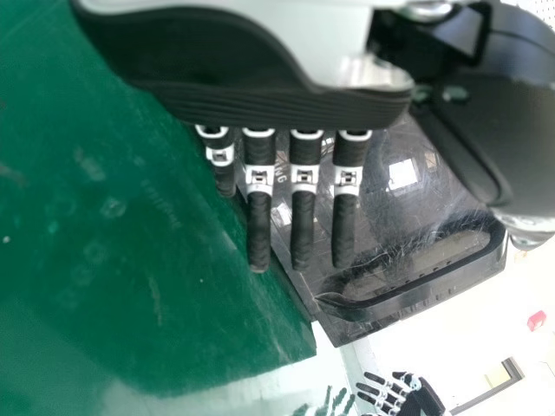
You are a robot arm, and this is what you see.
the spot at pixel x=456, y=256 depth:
0.297 m
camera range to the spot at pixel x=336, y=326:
0.341 m
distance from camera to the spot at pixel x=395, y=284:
0.303 m
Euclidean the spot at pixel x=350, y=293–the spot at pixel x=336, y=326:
0.058 m
